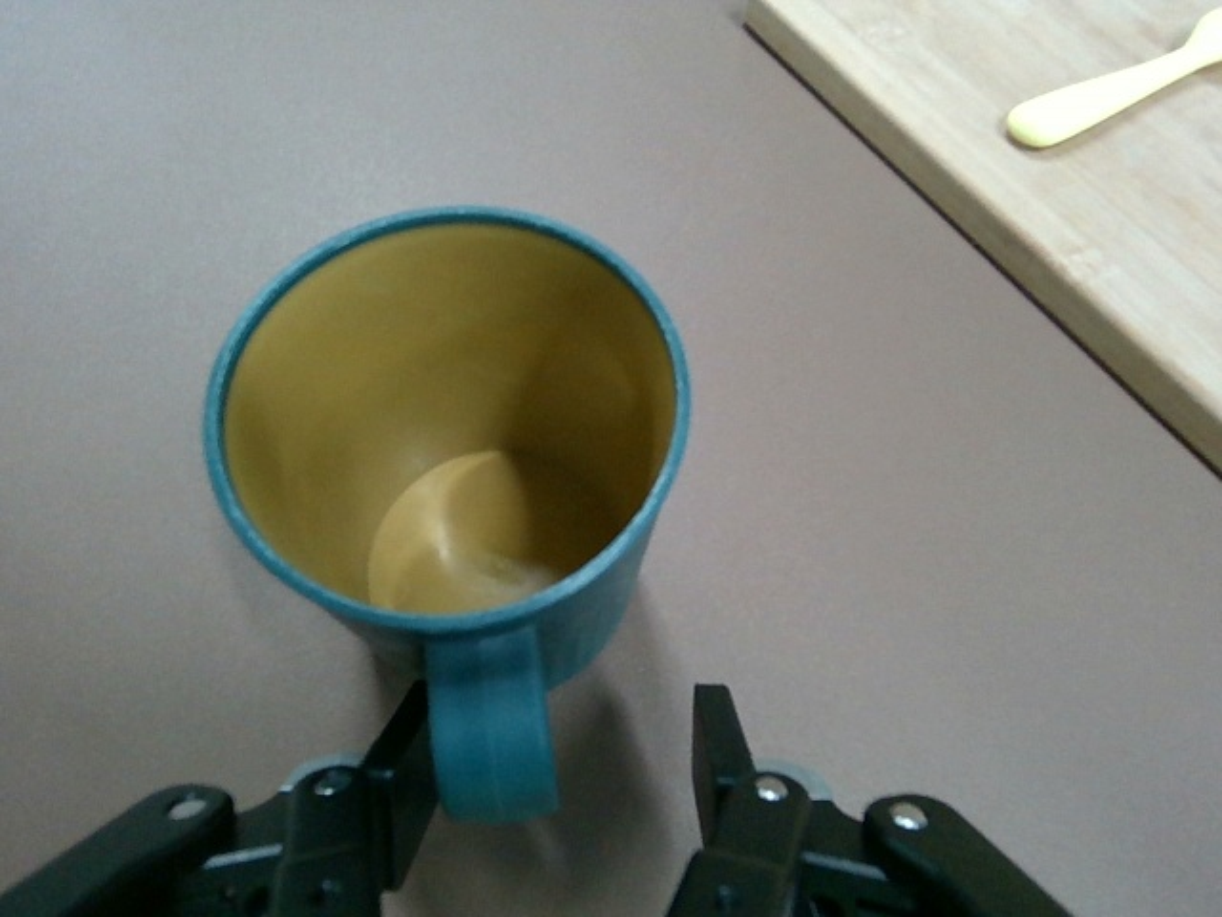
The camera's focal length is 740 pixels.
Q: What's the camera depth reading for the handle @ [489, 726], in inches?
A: 5in
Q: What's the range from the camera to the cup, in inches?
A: 8in
